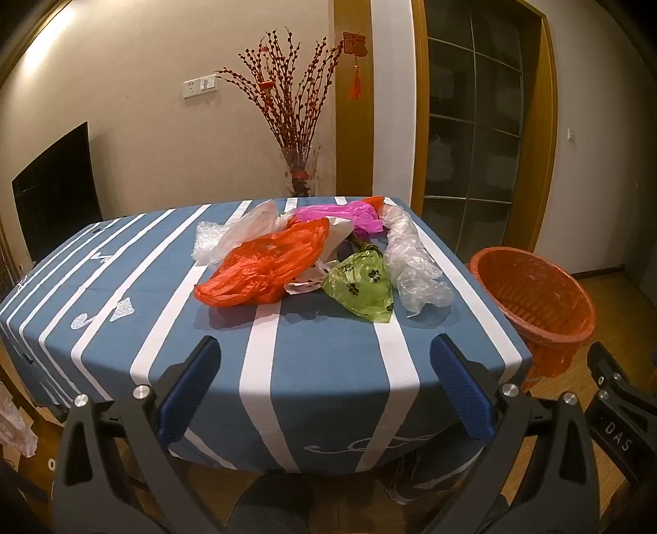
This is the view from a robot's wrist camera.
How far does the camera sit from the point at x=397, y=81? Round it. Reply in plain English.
The distance between the lens and the point at x=397, y=81 is 33 inches.
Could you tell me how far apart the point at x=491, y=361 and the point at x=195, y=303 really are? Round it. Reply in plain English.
The vector from the point at x=491, y=361 to the point at x=195, y=303 has a length of 14 inches.
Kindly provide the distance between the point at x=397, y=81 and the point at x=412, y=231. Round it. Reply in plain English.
In the real scene, the point at x=397, y=81 and the point at x=412, y=231 are separated by 35 inches, point to point.
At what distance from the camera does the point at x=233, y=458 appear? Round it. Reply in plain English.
The distance between the lens and the point at x=233, y=458 is 11 inches.
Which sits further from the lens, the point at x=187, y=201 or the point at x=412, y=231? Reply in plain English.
Seen from the camera, of the point at x=412, y=231 and the point at x=187, y=201 the further one is the point at x=187, y=201.
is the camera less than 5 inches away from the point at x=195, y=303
No.
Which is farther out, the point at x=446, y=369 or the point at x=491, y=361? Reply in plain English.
As for the point at x=446, y=369 and the point at x=491, y=361, the farther away is the point at x=491, y=361.
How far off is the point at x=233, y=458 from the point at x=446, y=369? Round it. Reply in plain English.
The straight-line distance between the point at x=446, y=369 and the point at x=233, y=458 is 14 inches.
